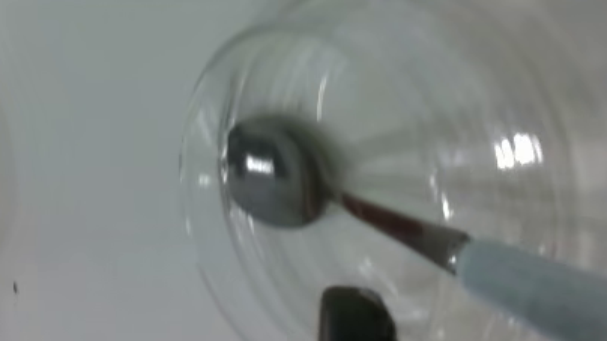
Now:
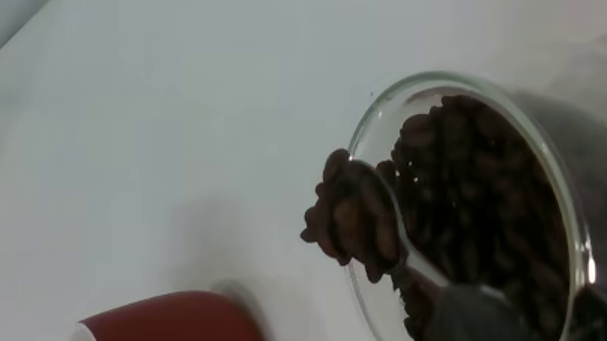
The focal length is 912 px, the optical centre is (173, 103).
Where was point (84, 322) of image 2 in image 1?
out of view
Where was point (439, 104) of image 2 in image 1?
out of view
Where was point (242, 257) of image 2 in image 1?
out of view
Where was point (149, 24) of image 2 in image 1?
out of view
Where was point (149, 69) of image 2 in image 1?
out of view
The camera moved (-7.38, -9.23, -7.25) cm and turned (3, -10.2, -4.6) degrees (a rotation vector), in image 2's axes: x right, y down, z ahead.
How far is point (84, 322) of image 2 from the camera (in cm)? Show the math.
Same point in image 1: out of view, so can't triangulate
Estimated depth ~ 44.5 cm
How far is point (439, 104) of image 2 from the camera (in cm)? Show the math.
Same point in image 1: out of view, so can't triangulate
Estimated depth ~ 23.5 cm
